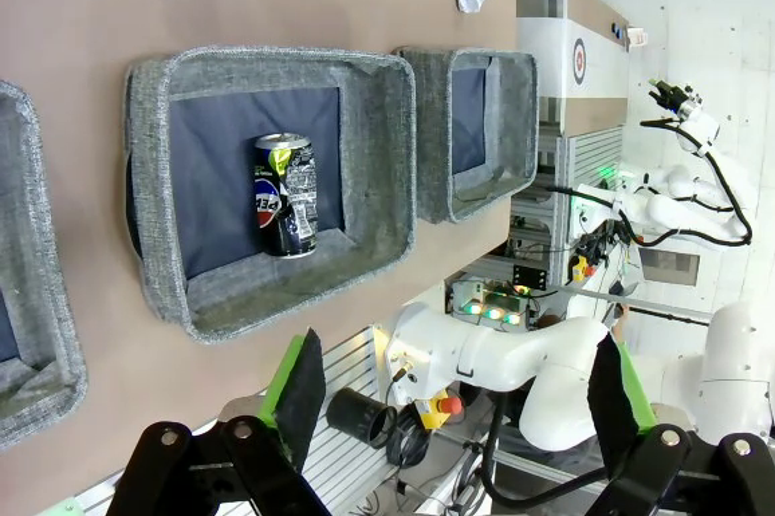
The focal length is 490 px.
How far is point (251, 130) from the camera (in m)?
0.428
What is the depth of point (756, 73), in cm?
244.2
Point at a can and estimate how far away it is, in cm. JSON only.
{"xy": [284, 195], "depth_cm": 43.2}
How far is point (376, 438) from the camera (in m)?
0.798
